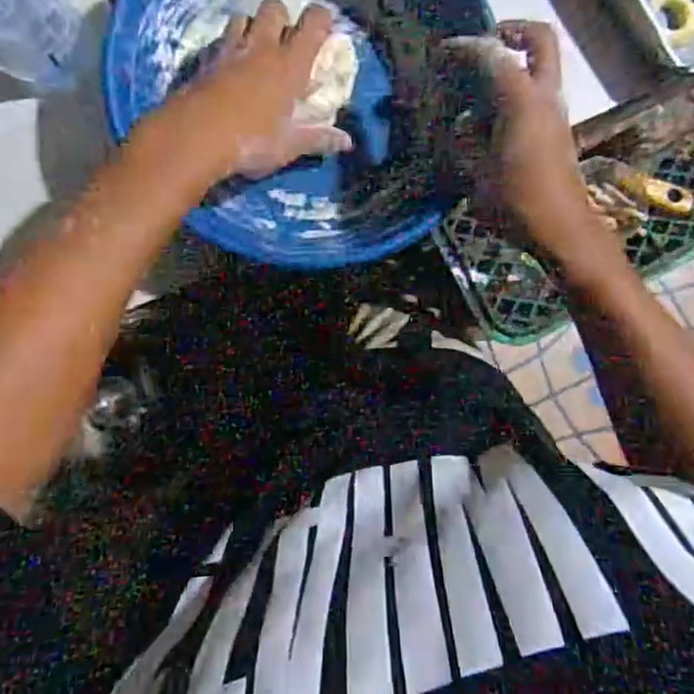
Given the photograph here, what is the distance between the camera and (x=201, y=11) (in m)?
0.491

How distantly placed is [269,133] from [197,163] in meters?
0.052

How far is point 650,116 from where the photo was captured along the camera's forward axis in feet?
2.140

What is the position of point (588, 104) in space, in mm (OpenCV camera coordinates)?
(199, -201, 544)

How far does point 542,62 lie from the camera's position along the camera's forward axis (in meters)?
0.416

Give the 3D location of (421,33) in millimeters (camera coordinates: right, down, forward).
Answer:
(57, -240, 499)

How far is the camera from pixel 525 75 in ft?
1.368

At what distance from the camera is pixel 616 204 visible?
0.693 metres

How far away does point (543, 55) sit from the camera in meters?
0.417

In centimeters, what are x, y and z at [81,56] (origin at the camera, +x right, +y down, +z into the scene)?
(-19.2, -21.3, 48.4)

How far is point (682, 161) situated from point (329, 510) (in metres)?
0.598

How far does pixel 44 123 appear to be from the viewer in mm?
502

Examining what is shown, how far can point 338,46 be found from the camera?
17.93 inches

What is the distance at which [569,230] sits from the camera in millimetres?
422

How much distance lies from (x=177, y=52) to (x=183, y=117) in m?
0.129

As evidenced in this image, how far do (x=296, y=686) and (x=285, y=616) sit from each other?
0.130 ft
